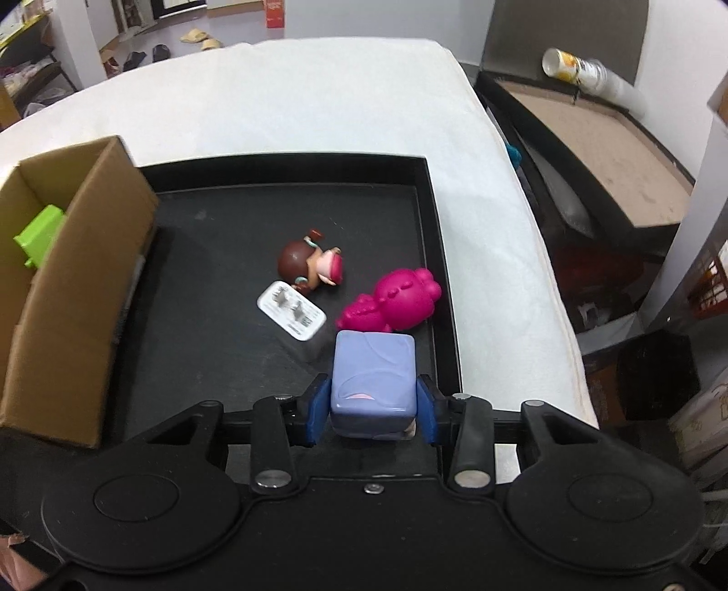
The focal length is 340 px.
In a depth image where larger numbers mean farther from the camera, which would have the smaller value, the purple cube near x=372, y=377 or the brown-haired doll?
A) the brown-haired doll
B) the purple cube
B
Under the rule 'ignore the purple cube near x=372, y=377 unless it is the farther of it and the brown-haired doll from the lens', is the purple cube near x=372, y=377 ignored?
A) yes
B) no
A
